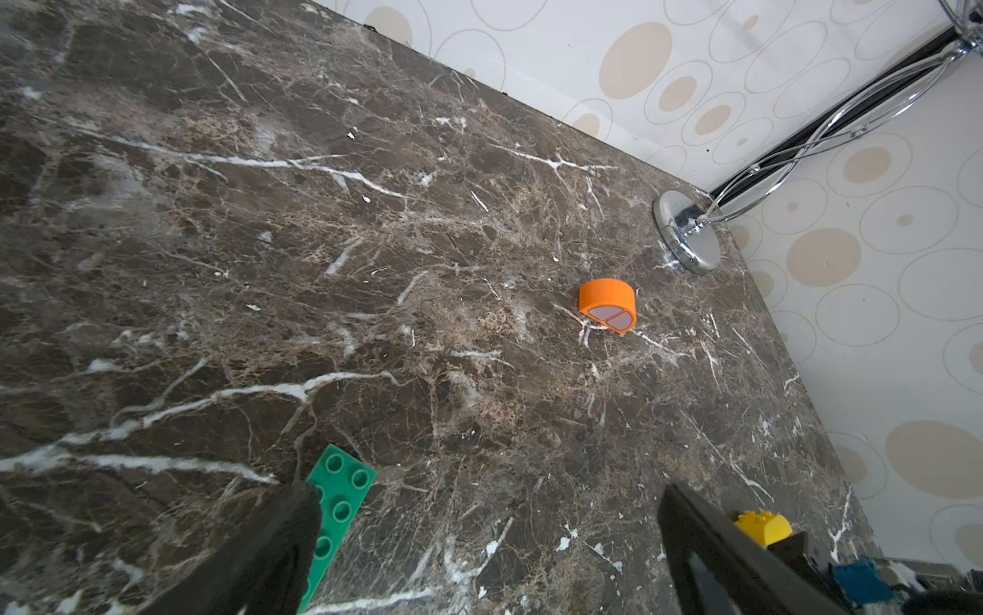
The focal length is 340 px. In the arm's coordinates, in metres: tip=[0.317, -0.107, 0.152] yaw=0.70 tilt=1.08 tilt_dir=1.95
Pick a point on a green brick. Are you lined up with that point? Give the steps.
Green brick: pixel (343, 479)
Where the gripper would land if lowered straight down: (366, 511)
Error right in the image ≈ -0.020 m
Error up in the image ≈ 0.014 m
Image right, in the arm's axes = (cos(yaw), sin(yaw)) = (cos(0.70), sin(0.70)) = (0.765, 0.644)
Image up, in the arm's axes = (-sin(yaw), cos(yaw)) = (-0.644, 0.765)
Move = error right × image right + error up × image up = -0.020 × (0.765, 0.644) + 0.014 × (-0.644, 0.765) = (-0.024, -0.002) m
New position = tip + move = (0.317, -0.107) + (-0.024, -0.002) = (0.293, -0.109) m
Length of the move = √((-0.024)² + (-0.002)²) = 0.024 m
Lined up (within 0.02 m)? 0.024 ≥ 0.02, so no
